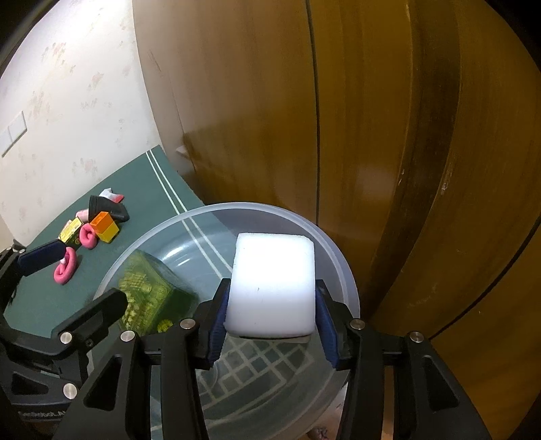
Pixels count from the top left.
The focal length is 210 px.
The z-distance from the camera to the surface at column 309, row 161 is 5.7 inches.
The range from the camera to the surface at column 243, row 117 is 7.0 inches.
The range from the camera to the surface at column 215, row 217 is 8.8 inches.
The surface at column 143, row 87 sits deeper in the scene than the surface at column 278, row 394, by 14.7 inches.
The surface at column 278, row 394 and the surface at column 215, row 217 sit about 7.2 inches from each other.
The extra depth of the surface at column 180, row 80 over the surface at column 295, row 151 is 3.6 inches.
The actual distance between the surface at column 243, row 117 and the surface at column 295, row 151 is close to 2.8 inches.
